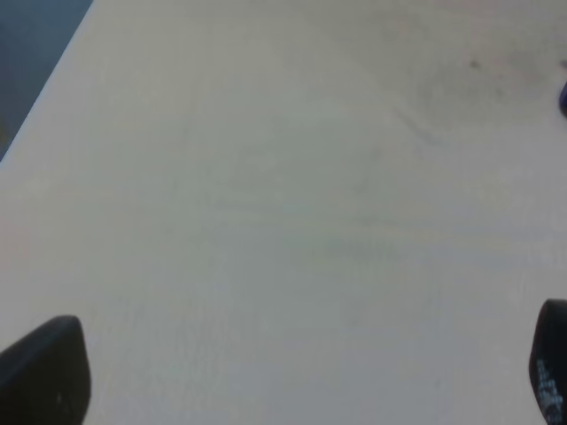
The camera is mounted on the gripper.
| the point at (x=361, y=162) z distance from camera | 434 millimeters. |
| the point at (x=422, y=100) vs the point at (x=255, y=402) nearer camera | The point at (x=255, y=402). |
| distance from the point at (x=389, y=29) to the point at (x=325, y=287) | 280 millimeters. |
